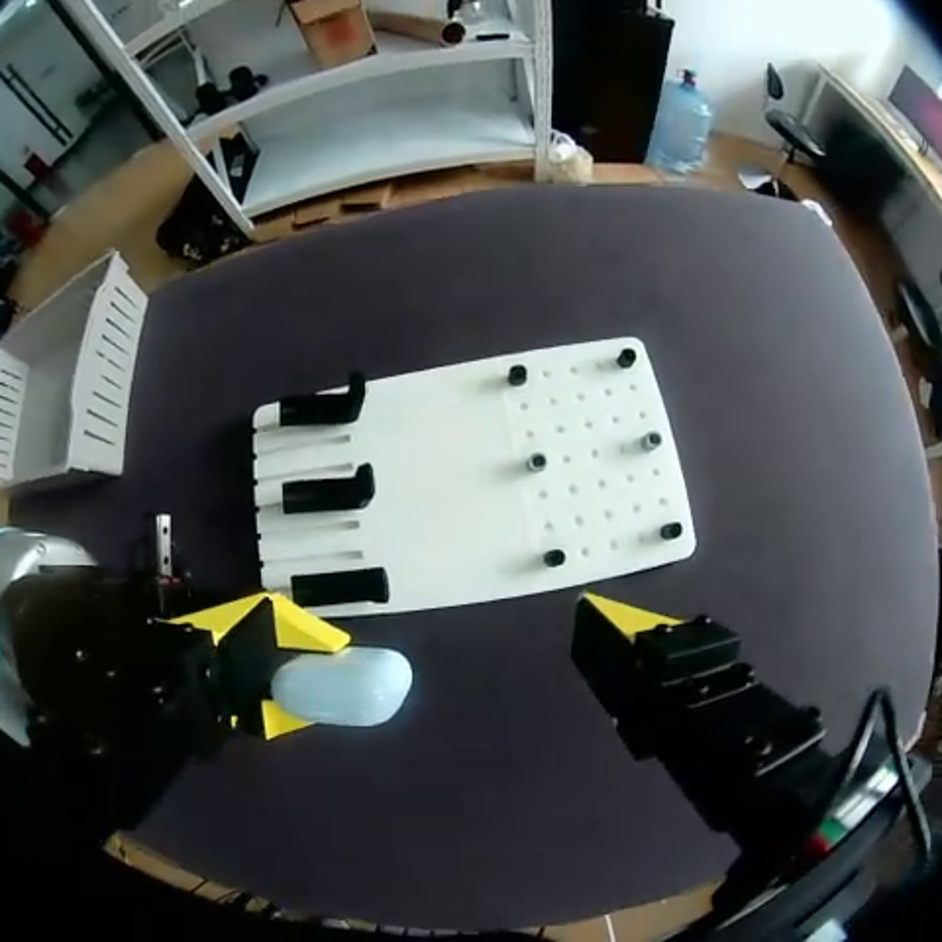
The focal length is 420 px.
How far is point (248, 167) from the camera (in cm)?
127.7
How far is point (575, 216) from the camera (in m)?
0.314
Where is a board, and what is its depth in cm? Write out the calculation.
Position in the image: (442, 454)
Endpoints: (445, 367), (486, 601)
Size in pixels = sqrt((486 - 445)**2 + (601 - 367)**2) = 238 px
Actual size ~ 15.9 cm
Depth = focal length * actual size / size in pixels = 420 * 15.9 / 238 = 28.1 cm
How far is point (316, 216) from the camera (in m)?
1.293
